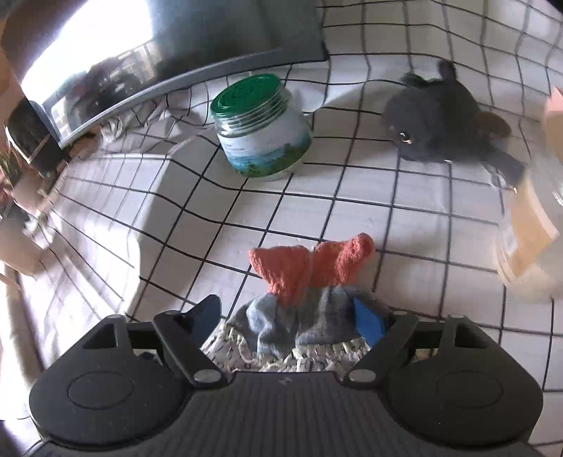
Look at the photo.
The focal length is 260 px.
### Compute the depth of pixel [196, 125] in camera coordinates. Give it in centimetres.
about 33.8 centimetres

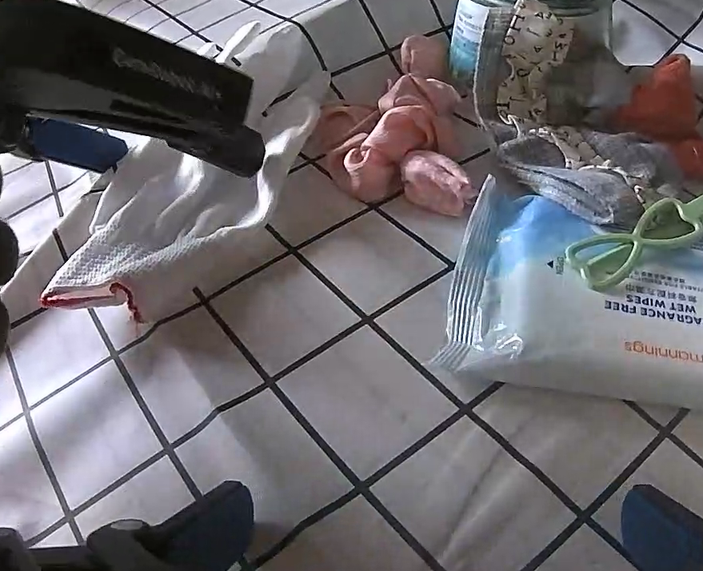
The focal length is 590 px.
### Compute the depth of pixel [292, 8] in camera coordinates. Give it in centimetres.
about 30.9 centimetres

